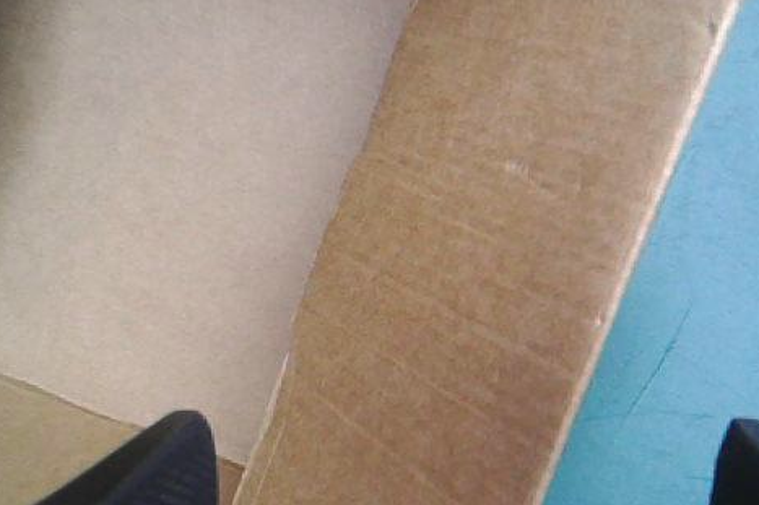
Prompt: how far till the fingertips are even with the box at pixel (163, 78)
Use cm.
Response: ~17.9 cm

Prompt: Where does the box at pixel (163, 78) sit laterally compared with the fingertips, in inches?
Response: left by 4.0 in

